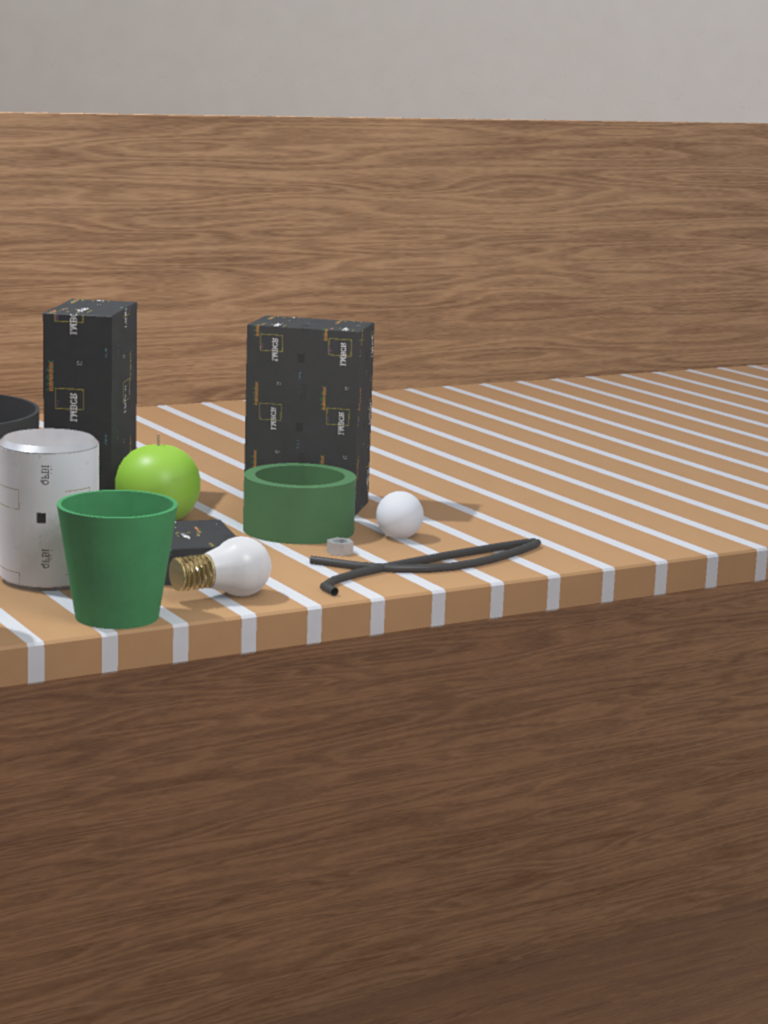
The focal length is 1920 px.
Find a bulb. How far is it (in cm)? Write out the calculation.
Pixel: (224, 568)
Edges: (169, 566), (270, 566)
Size in the image = 270 − 169 = 101 px
True size ≈ 7.5 cm
Depth = focal length × true size / size in the image = 1920 × 7.5 / 101 = 142.6 cm
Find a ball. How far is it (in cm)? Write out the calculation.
Pixel: (399, 515)
Edges: (383, 498), (416, 531)
Size in the image = √((416 − 383)² + (531 − 498)²) = 47 px
True size ≈ 3.9 cm
Depth = focal length × true size / size in the image = 1920 × 3.9 / 47 = 159.3 cm
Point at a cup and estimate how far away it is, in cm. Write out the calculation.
Pixel: (117, 555)
Edges: (66, 559), (168, 559)
Size in the image = 168 − 66 = 102 px
True size ≈ 7.1 cm
Depth = focal length × true size / size in the image = 1920 × 7.1 / 102 = 133.6 cm
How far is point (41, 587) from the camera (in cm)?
142.8
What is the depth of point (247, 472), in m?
1.63
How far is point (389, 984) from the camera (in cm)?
251.7
